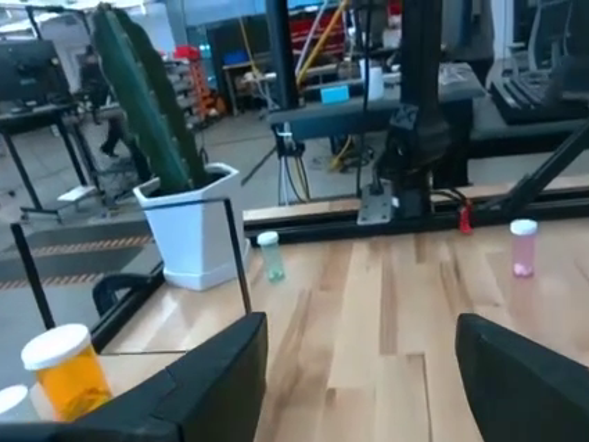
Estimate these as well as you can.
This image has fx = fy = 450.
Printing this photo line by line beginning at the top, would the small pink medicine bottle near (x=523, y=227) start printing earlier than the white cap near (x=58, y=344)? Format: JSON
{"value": "yes"}
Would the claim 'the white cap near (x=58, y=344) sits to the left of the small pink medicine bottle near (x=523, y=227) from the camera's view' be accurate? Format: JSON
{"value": "yes"}
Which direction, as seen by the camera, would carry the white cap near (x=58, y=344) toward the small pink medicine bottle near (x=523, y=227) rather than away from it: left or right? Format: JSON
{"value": "right"}
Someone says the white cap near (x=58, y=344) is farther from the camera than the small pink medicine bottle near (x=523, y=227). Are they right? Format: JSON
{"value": "no"}
